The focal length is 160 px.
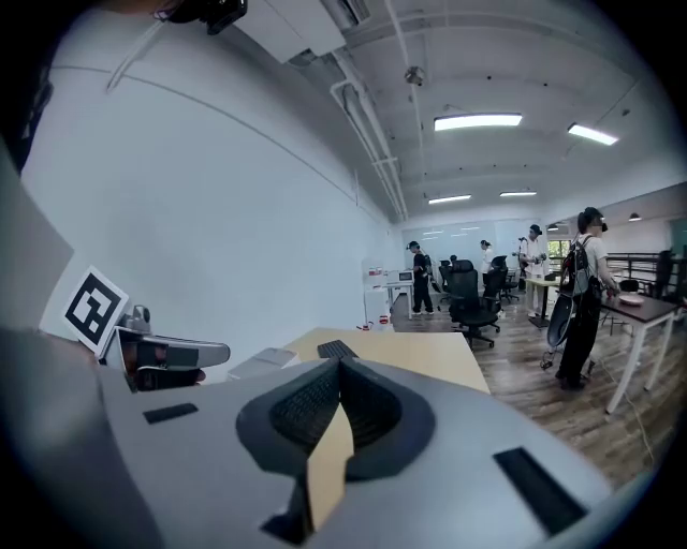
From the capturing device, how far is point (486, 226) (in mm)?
3804

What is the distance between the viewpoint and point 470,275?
1.89 m

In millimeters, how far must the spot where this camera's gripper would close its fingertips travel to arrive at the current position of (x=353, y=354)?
681

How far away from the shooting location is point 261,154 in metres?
0.81

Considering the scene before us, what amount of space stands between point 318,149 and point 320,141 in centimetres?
17.8

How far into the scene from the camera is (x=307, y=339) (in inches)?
39.34

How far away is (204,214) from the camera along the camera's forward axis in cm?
55.1

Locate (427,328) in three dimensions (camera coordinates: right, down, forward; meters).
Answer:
(1.428, 0.853, 2.520)

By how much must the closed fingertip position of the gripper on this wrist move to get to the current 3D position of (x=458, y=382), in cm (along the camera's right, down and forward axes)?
(41.1, 31.1, 33.5)

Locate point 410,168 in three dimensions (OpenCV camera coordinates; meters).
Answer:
(1.702, -2.790, 3.506)

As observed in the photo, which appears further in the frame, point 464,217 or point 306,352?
point 464,217

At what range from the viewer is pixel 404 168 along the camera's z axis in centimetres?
350.2

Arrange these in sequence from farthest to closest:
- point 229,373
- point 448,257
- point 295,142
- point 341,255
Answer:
point 448,257 → point 341,255 → point 295,142 → point 229,373

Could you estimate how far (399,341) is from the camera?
838mm

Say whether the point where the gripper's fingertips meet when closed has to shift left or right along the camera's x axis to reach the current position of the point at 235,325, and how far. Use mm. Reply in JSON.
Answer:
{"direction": "left", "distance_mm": 495}

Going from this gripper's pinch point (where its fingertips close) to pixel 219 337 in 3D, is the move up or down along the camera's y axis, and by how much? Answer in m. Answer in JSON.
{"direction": "down", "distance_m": 0.202}

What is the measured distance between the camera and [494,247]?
3.77m

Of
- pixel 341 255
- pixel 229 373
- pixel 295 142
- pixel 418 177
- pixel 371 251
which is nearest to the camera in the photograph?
pixel 229 373

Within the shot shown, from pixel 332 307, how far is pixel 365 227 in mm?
1543

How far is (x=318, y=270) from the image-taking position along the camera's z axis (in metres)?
1.31

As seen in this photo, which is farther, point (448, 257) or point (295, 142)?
point (448, 257)

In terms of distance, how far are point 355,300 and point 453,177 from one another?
4534 mm

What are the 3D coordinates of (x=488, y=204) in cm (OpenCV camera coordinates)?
(439.2, -224.8, 369.0)

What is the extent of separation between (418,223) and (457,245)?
1393 millimetres

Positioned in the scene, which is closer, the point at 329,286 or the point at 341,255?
the point at 329,286

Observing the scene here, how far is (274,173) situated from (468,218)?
5395 mm

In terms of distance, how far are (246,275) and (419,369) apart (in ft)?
2.93
